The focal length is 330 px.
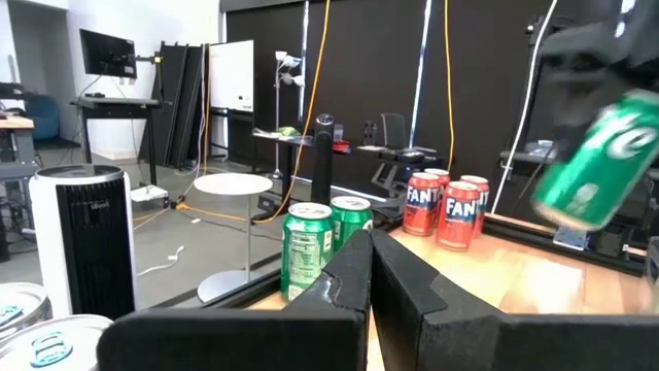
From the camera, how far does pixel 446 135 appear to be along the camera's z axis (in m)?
2.907

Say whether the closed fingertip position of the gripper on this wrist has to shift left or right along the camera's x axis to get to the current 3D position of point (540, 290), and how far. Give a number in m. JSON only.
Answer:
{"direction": "right", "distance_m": 0.312}

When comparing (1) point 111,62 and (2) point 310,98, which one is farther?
(2) point 310,98

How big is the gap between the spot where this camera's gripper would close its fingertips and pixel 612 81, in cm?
29.1

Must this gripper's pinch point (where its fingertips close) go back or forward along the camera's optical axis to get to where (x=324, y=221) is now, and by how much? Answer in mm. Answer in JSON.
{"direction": "forward", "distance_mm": 293}

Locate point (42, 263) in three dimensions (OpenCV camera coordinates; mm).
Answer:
(-585, 150, 665)

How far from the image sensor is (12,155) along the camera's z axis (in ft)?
8.088

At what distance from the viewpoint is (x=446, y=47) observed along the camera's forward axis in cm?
280.6

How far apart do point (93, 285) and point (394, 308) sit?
2.690ft

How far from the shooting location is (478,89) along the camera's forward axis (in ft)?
8.864

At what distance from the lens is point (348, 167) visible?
3.581 meters

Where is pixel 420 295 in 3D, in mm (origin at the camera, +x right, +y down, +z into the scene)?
(17, 20, 63)

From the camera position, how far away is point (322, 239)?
0.400 meters

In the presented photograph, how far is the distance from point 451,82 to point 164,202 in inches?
115.64

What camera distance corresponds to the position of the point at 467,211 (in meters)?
0.631

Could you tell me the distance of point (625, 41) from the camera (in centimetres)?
25.3

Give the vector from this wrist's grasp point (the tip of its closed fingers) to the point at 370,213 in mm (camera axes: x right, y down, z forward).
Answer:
(40, 14, 336)

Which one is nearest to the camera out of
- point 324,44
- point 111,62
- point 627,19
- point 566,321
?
point 566,321

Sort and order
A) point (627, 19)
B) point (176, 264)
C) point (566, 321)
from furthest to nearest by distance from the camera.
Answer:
point (176, 264) → point (627, 19) → point (566, 321)

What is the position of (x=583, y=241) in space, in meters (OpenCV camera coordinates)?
(0.506, 0.106, 0.664)

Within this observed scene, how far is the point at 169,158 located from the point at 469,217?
4867 millimetres

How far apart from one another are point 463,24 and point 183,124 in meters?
3.668

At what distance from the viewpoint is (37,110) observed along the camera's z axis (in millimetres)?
4426

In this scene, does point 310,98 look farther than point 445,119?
Yes

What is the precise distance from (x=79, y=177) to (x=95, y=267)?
0.188 m

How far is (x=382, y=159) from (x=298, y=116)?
1880mm

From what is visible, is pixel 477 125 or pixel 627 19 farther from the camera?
pixel 477 125
